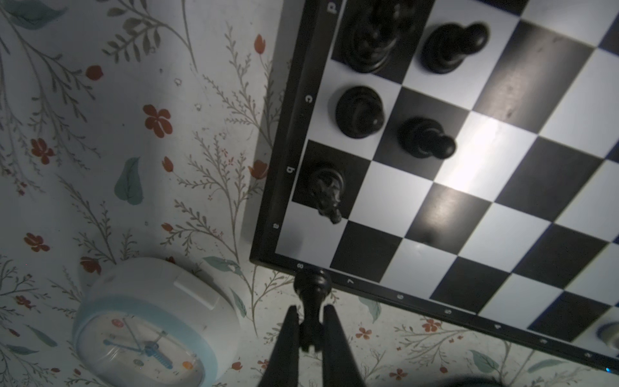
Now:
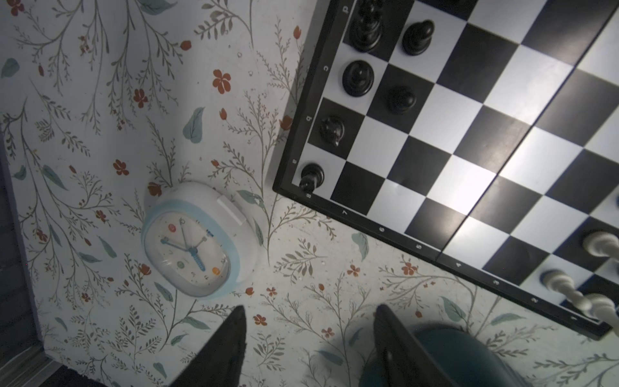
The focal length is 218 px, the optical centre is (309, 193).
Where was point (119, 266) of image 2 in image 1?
[63, 355]
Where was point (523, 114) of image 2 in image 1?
[592, 146]
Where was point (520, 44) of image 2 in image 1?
[597, 47]
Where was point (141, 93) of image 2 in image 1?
[42, 144]
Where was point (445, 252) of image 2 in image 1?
[481, 314]
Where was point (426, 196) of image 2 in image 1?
[457, 255]
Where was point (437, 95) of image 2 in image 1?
[473, 127]
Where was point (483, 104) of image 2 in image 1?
[538, 134]
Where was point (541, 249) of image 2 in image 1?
[601, 302]
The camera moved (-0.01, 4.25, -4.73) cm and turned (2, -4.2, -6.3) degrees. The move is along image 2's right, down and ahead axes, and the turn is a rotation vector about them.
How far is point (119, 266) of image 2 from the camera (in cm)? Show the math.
Same point in image 1: (63, 355)
Lens distortion: small, but non-square pixels can throw off triangulation
Depth ≈ 26.8 cm
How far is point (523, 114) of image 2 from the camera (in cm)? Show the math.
Same point in image 1: (592, 146)
Lens distortion: small
With the camera's turn undone = (592, 146) rotated by (-2, 4.2, 6.3) degrees = (642, 185)
Parallax in x = 642 - 523 = 119 px
Pixels from centre = 642 - 309 = 333 px
Depth = (focal length * move right - pixels from centre * move ahead) / parallax = (218 * (-0.01) - 333 * (-4.73)) / 119 = (-2.18 - (-1575.09)) / 119 = 1572.91 / 119 = 13.2 cm
